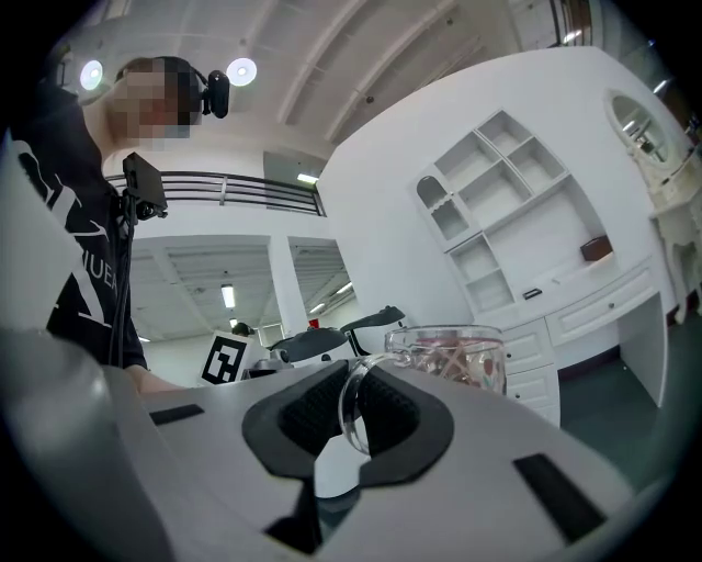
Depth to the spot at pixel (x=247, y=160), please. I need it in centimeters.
Somewhere near 262.8 cm.
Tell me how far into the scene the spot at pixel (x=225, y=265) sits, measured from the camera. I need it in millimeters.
Estimated at 2408 mm.
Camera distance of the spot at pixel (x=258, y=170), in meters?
Roughly 2.675 m from the viewpoint.
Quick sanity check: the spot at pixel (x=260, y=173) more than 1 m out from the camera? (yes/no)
Yes.
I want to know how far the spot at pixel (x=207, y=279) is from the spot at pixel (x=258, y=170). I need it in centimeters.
About 232.5 cm, straight-line.
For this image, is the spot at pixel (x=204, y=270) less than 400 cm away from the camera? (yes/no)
Yes.
